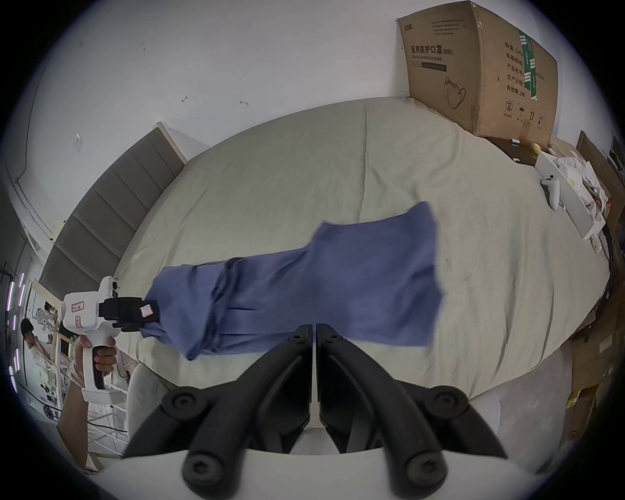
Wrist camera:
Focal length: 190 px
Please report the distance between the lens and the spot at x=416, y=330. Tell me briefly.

17.1 centimetres, roughly.

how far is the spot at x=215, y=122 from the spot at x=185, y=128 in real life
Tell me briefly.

Best guess: 23.5 centimetres.

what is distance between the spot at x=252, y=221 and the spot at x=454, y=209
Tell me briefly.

approx 37.0 centimetres

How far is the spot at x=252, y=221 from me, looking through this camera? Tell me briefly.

35.2 centimetres.

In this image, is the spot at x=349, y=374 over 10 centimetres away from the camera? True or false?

false

